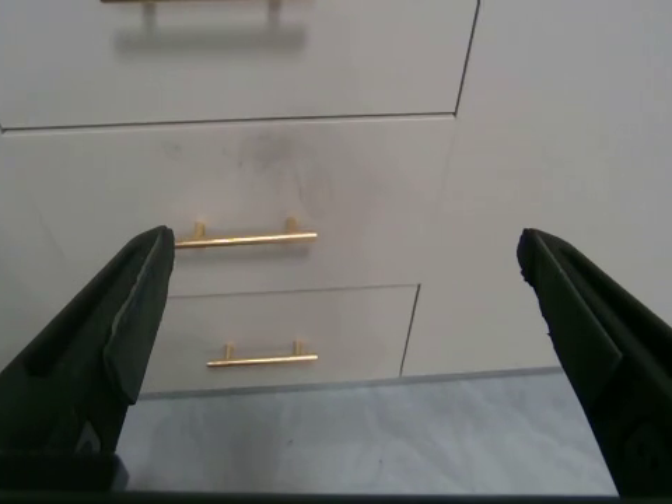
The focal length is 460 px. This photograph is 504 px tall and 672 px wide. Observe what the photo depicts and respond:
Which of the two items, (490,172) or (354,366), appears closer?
(490,172)

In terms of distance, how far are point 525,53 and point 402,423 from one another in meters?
0.570

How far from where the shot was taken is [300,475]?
671 millimetres

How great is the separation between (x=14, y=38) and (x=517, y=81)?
38.3cm

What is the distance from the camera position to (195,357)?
59.8 centimetres

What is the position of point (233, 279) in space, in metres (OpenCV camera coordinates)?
(-0.114, 0.031, 0.500)

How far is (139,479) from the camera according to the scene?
67.0 centimetres

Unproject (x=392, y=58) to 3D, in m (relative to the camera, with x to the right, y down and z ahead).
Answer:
(0.043, -0.150, 0.353)

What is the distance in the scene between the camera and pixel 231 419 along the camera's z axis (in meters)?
0.730

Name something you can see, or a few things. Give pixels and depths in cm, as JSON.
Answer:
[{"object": "drawer fronts", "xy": [248, 210], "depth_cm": 43.9}]

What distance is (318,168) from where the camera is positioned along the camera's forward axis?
0.413m

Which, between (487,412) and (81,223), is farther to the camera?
(487,412)

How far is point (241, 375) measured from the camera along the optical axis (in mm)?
638

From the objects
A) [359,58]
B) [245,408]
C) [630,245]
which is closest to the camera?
[359,58]

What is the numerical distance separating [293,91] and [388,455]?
0.564 metres

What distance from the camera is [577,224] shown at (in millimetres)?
503

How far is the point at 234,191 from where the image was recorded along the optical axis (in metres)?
0.420

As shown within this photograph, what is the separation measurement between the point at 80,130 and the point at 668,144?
0.531 metres
